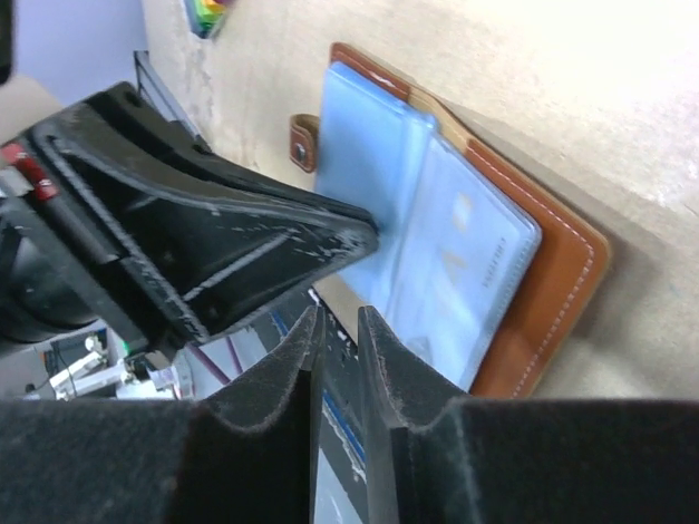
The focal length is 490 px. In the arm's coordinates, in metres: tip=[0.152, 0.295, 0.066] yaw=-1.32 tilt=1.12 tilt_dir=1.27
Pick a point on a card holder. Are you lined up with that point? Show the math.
Card holder: pixel (561, 281)
Spot straight below the gripper: (445, 285)
Offset right in the picture ≈ 0.042 m
Offset up in the picture ≈ 0.017 m
Picture right, in the arm's axes = (cos(yaw), sin(yaw)) = (cos(-1.32), sin(-1.32)) = (0.248, -0.969)
Picture up, in the arm's axes = (-sin(yaw), cos(yaw)) = (0.969, 0.248)
Move = offset right * picture right + offset up * picture up = 0.042 * (0.248, -0.969) + 0.017 * (0.969, 0.248) = (0.027, -0.036) m
Target = tip + move = (0.152, 0.295) + (0.027, -0.036) = (0.179, 0.259) m
Distance to move = sqrt(0.027^2 + (-0.036)^2) = 0.045 m
Lined up (within 0.02 m)? 0.045 >= 0.02, so no
